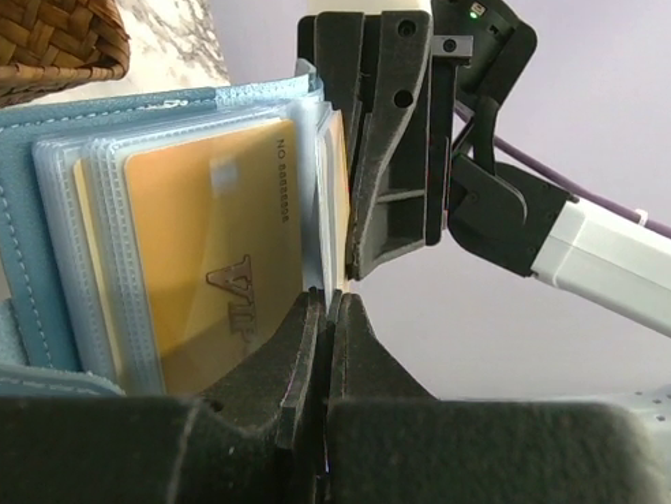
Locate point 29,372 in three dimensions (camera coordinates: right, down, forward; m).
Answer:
(-0.060, 0.023, 0.106)

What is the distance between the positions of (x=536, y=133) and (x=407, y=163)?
0.426 metres

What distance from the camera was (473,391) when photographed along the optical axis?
0.685 m

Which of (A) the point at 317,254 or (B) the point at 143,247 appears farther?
(A) the point at 317,254

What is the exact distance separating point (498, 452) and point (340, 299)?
10.9 centimetres

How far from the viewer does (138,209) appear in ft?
0.391

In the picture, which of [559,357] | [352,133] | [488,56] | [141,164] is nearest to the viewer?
[141,164]

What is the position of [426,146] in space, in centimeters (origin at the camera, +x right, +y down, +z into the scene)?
(4.0, -4.6, 23.4)

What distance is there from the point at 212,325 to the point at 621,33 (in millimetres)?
598

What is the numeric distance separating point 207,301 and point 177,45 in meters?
0.409

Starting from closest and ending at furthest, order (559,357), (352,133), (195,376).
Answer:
(195,376) < (352,133) < (559,357)

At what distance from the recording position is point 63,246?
0.383 ft

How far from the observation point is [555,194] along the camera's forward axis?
303mm

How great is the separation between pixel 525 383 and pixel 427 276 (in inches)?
7.35

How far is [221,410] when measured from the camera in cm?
7.3

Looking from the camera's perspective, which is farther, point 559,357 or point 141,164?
point 559,357

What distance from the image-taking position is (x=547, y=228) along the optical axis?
1.006 feet

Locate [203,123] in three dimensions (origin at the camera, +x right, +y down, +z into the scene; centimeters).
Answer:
(-3.2, -3.1, 12.9)

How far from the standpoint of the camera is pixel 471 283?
65.5 centimetres

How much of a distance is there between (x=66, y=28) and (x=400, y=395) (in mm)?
208

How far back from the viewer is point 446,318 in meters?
0.669

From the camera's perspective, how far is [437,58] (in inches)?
9.32

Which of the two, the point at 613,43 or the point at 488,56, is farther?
the point at 613,43
